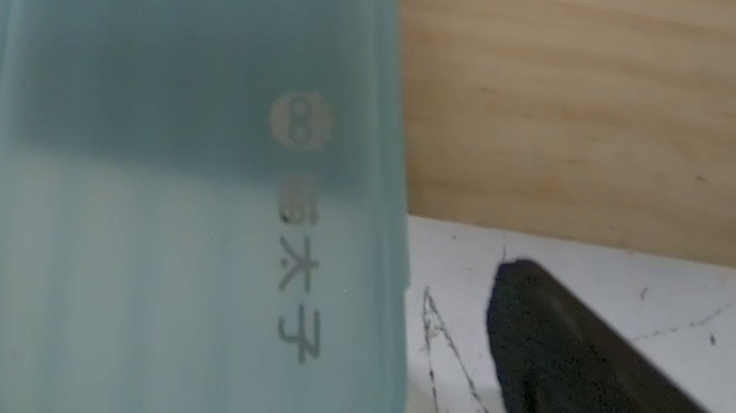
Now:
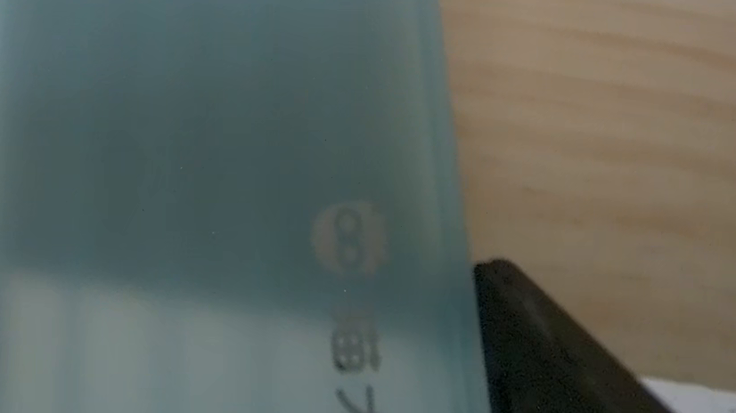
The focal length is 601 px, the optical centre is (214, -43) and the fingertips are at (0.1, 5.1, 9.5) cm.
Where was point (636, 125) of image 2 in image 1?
[578, 36]
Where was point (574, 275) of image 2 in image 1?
[521, 158]
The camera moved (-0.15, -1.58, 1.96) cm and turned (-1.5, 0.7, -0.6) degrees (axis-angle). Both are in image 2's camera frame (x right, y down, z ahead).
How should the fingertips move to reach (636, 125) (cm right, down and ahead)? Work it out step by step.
Same point in image 1: (578, 36)
Lens distortion: small
Corrected for the turn = (578, 36) rotated by (1.5, -0.7, 0.6) degrees = (566, 23)
Parallax in y = 23 - 125 = -102 px
Pixels from centre = 23 - (-43) = 66 px
Depth = (focal length * move down - pixels from centre * move ahead) / parallax = (601 * (-1.58) - 66 * 1.96) / (-102) = (-949.58 - 129.36) / (-102) = -1078.94 / (-102) = 10.6 cm
Right of the camera ≈ 7.5 cm
Down from the camera ≈ 2.8 cm
From the fingertips = (right, down, depth) - fingertips = (7.5, 2.8, 10.6) - (0.1, 5.1, 9.5) = (7.4, -2.3, 1.1) cm
Between the fingers? no
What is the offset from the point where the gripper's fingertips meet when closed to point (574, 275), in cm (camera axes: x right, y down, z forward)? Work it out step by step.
Same point in image 1: (521, 158)
Lens distortion: small
Corrected for the turn = (521, 158) rotated by (1.5, -0.7, 0.6) degrees = (507, 143)
Parallax in y = 143 - 275 = -132 px
Pixels from centre = 143 - (-43) = 186 px
Depth = (focal length * move down - pixels from centre * move ahead) / parallax = (601 * (-1.58) - 186 * 1.96) / (-132) = (-949.58 - 364.56) / (-132) = -1314.14 / (-132) = 10.0 cm
Right of the camera ≈ 6.0 cm
Down from the camera ≈ 5.0 cm
From the fingertips = (right, down, depth) - fingertips = (6.0, 5.0, 10.0) - (0.1, 5.1, 9.5) = (5.9, -0.1, 0.5) cm
Between the fingers? no
